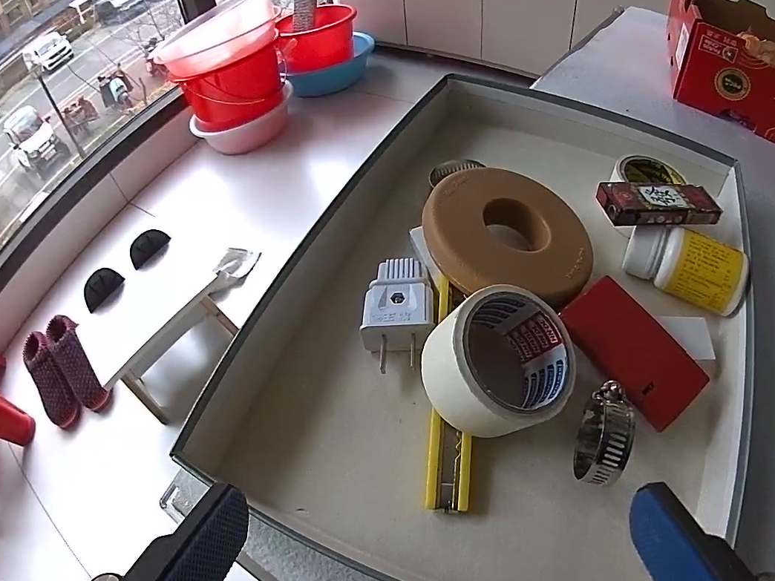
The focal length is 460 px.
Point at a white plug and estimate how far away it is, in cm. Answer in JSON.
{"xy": [398, 312], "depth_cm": 18.8}
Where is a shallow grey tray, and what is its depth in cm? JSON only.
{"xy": [737, 326], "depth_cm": 18.5}
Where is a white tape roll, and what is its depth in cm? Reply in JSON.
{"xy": [498, 363], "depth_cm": 19.1}
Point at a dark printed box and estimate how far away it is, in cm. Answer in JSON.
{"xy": [659, 204], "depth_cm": 18.8}
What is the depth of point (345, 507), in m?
0.17
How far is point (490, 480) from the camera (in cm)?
17.4
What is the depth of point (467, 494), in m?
0.16
